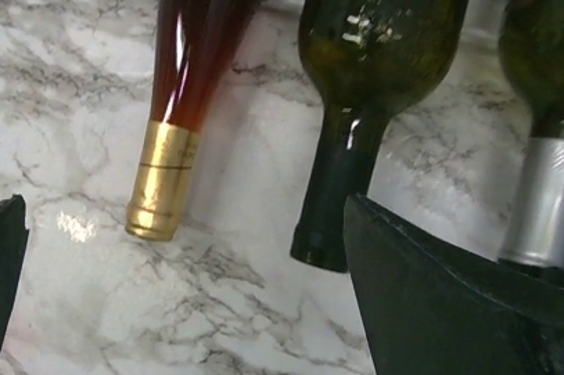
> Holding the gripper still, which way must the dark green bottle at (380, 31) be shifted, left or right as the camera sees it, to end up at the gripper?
Left.
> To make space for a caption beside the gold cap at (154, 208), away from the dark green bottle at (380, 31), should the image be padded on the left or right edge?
Left.
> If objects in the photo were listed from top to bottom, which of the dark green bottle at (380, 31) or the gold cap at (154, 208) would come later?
The gold cap.
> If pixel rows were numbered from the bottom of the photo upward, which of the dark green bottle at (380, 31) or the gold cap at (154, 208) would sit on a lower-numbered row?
The gold cap.
